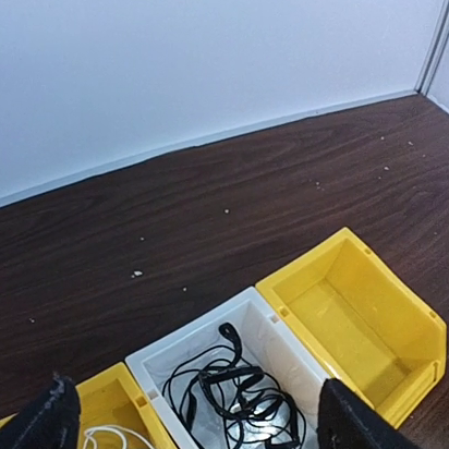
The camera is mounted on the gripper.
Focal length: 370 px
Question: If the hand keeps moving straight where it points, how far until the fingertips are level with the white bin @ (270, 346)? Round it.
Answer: Close to 15 centimetres.

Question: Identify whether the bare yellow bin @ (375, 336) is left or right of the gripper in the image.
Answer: Right.

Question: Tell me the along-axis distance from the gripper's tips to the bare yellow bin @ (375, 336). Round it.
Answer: Close to 19 centimetres.

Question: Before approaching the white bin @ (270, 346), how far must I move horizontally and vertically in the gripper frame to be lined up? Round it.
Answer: The sideways and vertical offset from the gripper's axis to the white bin @ (270, 346) is 6 centimetres to the right and 14 centimetres down.

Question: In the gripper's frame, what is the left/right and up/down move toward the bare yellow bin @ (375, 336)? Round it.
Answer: Move 19 centimetres to the right and 17 centimetres down.

